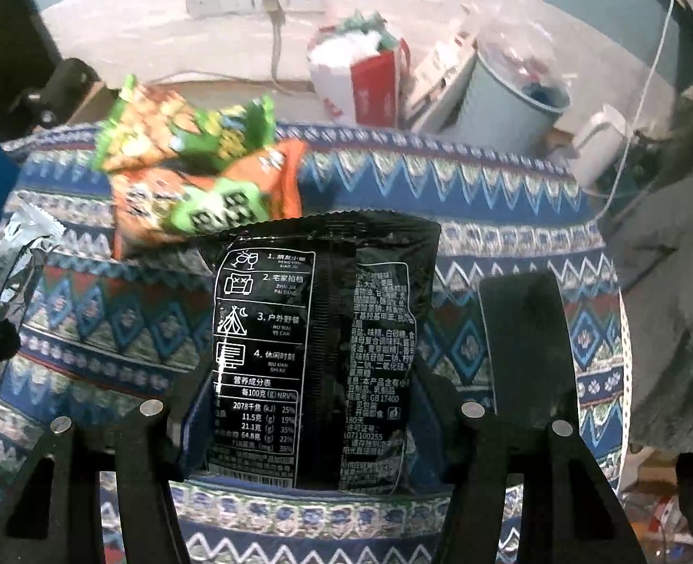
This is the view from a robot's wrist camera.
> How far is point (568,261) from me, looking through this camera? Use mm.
229 millimetres from the camera.
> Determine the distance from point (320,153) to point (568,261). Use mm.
Somewhere around 226 millimetres.
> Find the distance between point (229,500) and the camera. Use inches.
It's roughly 6.4 inches from the lens.
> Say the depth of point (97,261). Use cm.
Approximately 20.5 centimetres.
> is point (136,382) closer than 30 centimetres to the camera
Yes
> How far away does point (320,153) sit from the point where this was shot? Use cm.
I'd estimate 24.1 centimetres.
